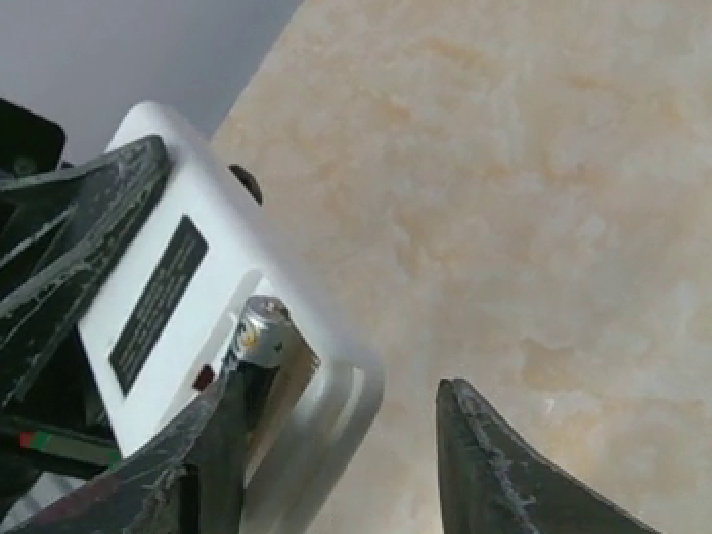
Of the spot at (463, 475) and the spot at (162, 250), the one farther from the camera is the spot at (162, 250).
The spot at (307, 322) has a depth from the camera of 5.7in.
The spot at (123, 293) is at a depth of 7.7in.
The z-distance from the camera to the spot at (416, 334) is 20.5in.
The distance from the spot at (389, 76) to the spot at (162, 250) is 17.0in.
The distance from the camera to the spot at (643, 449) is 17.0in.
The vector from the spot at (416, 334) to the spot at (307, 322) has a length of 14.9in.
Seen from the camera, the spot at (389, 76) lies at a depth of 23.4in.
